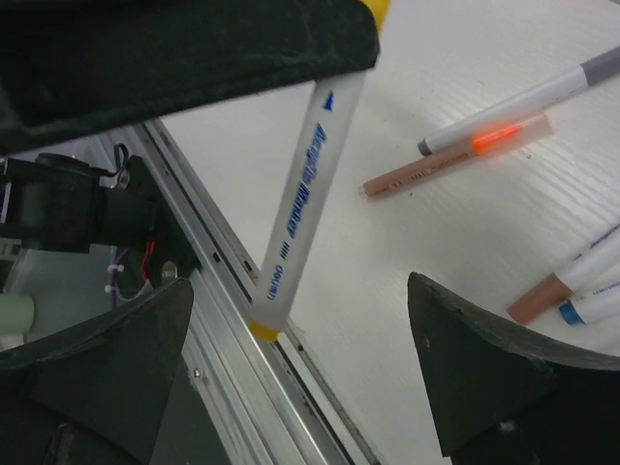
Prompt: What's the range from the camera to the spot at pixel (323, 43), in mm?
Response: ~90 millimeters.

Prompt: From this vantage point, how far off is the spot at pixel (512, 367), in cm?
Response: ~7.0 centimeters.

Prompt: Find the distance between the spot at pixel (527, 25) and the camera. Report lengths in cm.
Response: ~21.7 centimeters.

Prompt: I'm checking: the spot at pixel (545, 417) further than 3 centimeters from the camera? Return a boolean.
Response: True

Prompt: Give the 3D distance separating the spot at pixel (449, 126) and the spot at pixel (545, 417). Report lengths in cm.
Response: ~20.2 centimeters.

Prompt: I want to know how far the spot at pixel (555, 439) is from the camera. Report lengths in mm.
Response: ~62 millimeters.

